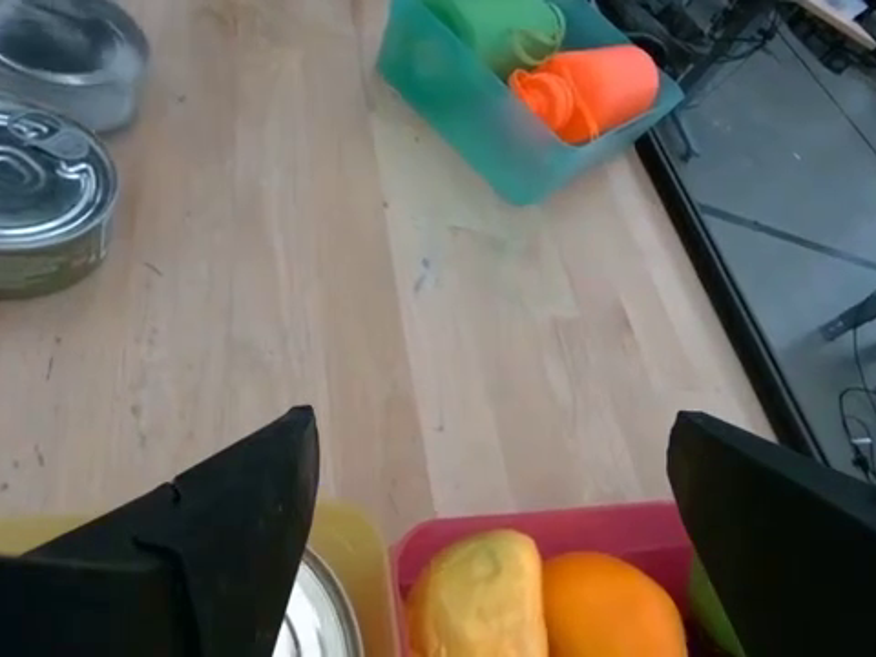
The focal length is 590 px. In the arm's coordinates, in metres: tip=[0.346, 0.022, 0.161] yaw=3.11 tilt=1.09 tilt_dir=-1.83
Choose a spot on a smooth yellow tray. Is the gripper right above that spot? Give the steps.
Smooth yellow tray: at (347, 544)
Spot straight below the gripper: (339, 576)
Gap right in the picture ≈ 0.002 m
Gap up in the picture ≈ 0.009 m
Picture right, in the arm's axes = (cos(yaw), sin(yaw)) = (cos(3.11), sin(3.11)) = (-1.000, 0.032)
Picture up, in the arm's axes = (-sin(yaw), cos(yaw)) = (-0.032, -1.000)
Move = gap right * picture right + gap up * picture up = 0.002 * (-1.000, 0.032) + 0.009 * (-0.032, -1.000) = (-0.002, -0.009) m
Goal = tip + move = (0.346, 0.022) + (-0.002, -0.009) = (0.344, 0.013) m
Length of the move = sqrt((-0.002)^2 + (-0.009)^2) = 0.009 m
Lined up (within 0.02 m)? 0.009 < 0.02, so yes
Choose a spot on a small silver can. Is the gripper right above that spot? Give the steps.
Small silver can: at (318, 630)
Spot straight below the gripper: (339, 576)
Gap right in the picture ≈ -0.009 m
Gap up in the picture ≈ -0.020 m
Picture right, in the arm's axes = (cos(yaw), sin(yaw)) = (cos(3.11), sin(3.11)) = (-1.000, 0.032)
Picture up, in the arm's axes = (-sin(yaw), cos(yaw)) = (-0.032, -1.000)
Move = gap right * picture right + gap up * picture up = -0.009 * (-1.000, 0.032) + (-0.020) * (-0.032, -1.000) = (0.010, 0.020) m
Goal = tip + move = (0.346, 0.022) + (0.010, 0.020) = (0.356, 0.042) m
Length of the move = sqrt(0.010^2 + 0.020^2) = 0.022 m
Lined up (within 0.02 m)? 0.022 >= 0.02, so no
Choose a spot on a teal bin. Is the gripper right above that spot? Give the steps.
Teal bin: at (453, 90)
Spot straight below the gripper: (339, 576)
Gap right in the picture ≈ 0.054 m
Gap up in the picture ≈ 0.351 m
Picture right, in the arm's axes = (cos(yaw), sin(yaw)) = (cos(3.11), sin(3.11)) = (-1.000, 0.032)
Picture up, in the arm's axes = (-sin(yaw), cos(yaw)) = (-0.032, -1.000)
Move = gap right * picture right + gap up * picture up = 0.054 * (-1.000, 0.032) + 0.351 * (-0.032, -1.000) = (-0.065, -0.349) m
Goal = tip + move = (0.346, 0.022) + (-0.065, -0.349) = (0.281, -0.327) m
Length of the move = sqrt((-0.065)^2 + (-0.349)^2) = 0.355 m
Lined up (within 0.02 m)? 0.355 >= 0.02, so no
